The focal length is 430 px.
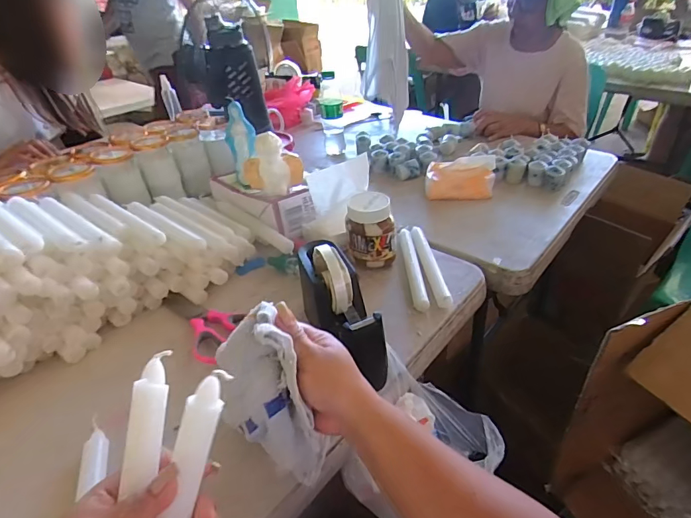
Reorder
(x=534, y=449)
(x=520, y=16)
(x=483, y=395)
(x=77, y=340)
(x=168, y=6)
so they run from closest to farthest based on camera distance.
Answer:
(x=77, y=340)
(x=534, y=449)
(x=483, y=395)
(x=520, y=16)
(x=168, y=6)

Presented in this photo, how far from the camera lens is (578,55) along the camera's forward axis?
3.836ft

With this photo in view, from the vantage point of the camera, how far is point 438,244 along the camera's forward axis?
770 mm

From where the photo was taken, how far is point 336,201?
0.727m

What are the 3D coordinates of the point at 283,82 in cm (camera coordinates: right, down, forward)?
(-20.0, -59.4, 145.9)

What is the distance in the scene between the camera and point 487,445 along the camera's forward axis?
1.575 ft

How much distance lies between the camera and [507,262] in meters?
0.677

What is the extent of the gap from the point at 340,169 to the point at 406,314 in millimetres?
266

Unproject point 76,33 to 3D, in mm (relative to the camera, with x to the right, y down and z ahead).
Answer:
(-891, -758, 1534)

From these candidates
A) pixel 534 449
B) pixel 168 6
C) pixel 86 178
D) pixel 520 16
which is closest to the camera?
pixel 86 178

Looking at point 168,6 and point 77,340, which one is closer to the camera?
point 77,340

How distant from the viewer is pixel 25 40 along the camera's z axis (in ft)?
4.400

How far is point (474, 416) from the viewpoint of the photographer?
0.493 meters

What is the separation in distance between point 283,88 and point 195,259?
95.8 centimetres

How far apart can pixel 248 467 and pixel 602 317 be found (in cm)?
122.8

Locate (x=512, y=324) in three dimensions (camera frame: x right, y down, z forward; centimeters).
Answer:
(48.4, 19.0, 118.1)

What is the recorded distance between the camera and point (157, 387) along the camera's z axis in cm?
32.2

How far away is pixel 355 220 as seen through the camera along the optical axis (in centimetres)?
65.0

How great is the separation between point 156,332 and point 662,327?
66.6 cm

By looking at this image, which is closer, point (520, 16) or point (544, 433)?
point (544, 433)

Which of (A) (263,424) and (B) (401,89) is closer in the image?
(A) (263,424)

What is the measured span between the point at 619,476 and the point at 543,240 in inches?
16.40

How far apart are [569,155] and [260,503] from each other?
91.0 cm
